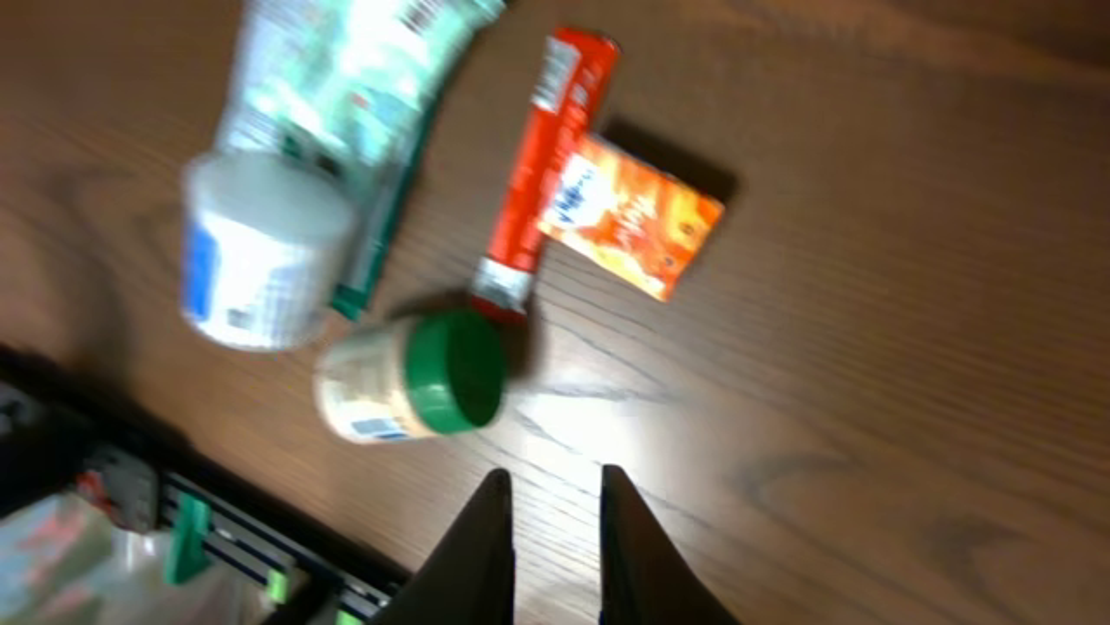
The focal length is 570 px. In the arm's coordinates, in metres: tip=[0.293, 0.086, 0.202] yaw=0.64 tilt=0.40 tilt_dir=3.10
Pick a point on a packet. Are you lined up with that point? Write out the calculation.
Packet: pixel (626, 216)
Going straight down, the gripper lands at: (679, 309)
Error right in the picture ≈ -0.023 m
Error up in the picture ≈ 0.047 m
Picture right, in the arm's axes = (cos(yaw), sin(yaw)) = (cos(0.64), sin(0.64)) = (0.802, 0.597)
Picture up, in the arm's axes = (-sin(yaw), cos(yaw)) = (-0.597, 0.802)
Move = error right × picture right + error up × picture up = -0.023 × (0.802, 0.597) + 0.047 × (-0.597, 0.802) = (-0.047, 0.024) m
New position = tip + move = (0.293, 0.086) + (-0.047, 0.024) = (0.246, 0.110) m
Distance to move = √((-0.047)² + 0.024²) = 0.053 m
Lined up (within 0.02 m)? 0.053 ≥ 0.02, so no
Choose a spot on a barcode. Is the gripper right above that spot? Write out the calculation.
Barcode: pixel (561, 61)
Going straight down, the gripper lands at: (679, 309)
Error right in the picture ≈ -0.062 m
Error up in the picture ≈ 0.122 m
Picture right, in the arm's axes = (cos(yaw), sin(yaw)) = (cos(0.64), sin(0.64)) = (0.802, 0.597)
Picture up, in the arm's axes = (-sin(yaw), cos(yaw)) = (-0.597, 0.802)
Move = error right × picture right + error up × picture up = -0.062 × (0.802, 0.597) + 0.122 × (-0.597, 0.802) = (-0.123, 0.061) m
New position = tip + move = (0.293, 0.086) + (-0.123, 0.061) = (0.170, 0.147) m
Distance to move = √((-0.123)² + 0.061²) = 0.137 m
Lined up (within 0.02 m)? 0.137 ≥ 0.02, so no
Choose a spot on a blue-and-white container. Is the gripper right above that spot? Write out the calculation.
Blue-and-white container: pixel (271, 219)
Going straight down, the gripper lands at: (679, 309)
Error right in the picture ≈ -0.195 m
Error up in the picture ≈ 0.045 m
Picture right, in the arm's axes = (cos(yaw), sin(yaw)) = (cos(0.64), sin(0.64)) = (0.802, 0.597)
Picture up, in the arm's axes = (-sin(yaw), cos(yaw)) = (-0.597, 0.802)
Move = error right × picture right + error up × picture up = -0.195 × (0.802, 0.597) + 0.045 × (-0.597, 0.802) = (-0.183, -0.080) m
New position = tip + move = (0.293, 0.086) + (-0.183, -0.080) = (0.110, 0.006) m
Distance to move = √((-0.183)² + (-0.080)²) = 0.200 m
Lined up (within 0.02 m)? 0.200 ≥ 0.02, so no
